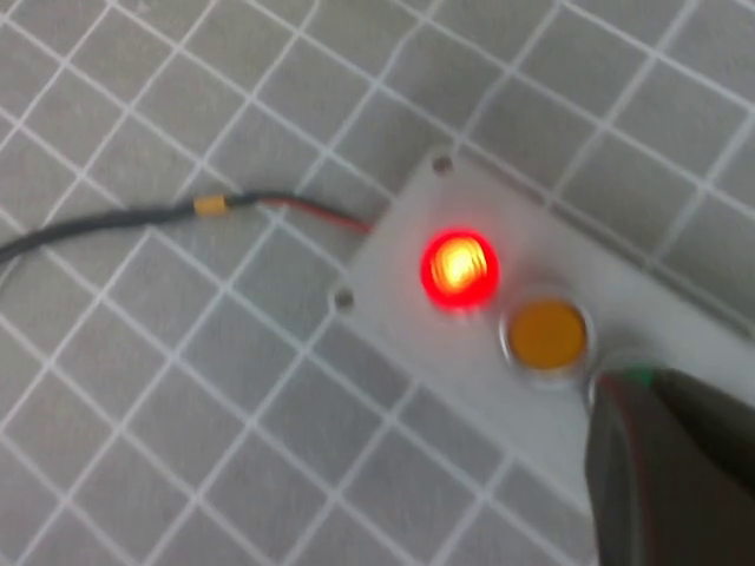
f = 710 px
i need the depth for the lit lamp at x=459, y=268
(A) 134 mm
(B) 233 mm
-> (B) 233 mm
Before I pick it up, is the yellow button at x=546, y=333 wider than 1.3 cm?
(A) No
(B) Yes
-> (B) Yes
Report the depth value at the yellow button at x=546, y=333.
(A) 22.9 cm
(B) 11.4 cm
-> (A) 22.9 cm
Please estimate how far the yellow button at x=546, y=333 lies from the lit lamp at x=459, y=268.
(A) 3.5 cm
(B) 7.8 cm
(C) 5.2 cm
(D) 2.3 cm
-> (A) 3.5 cm
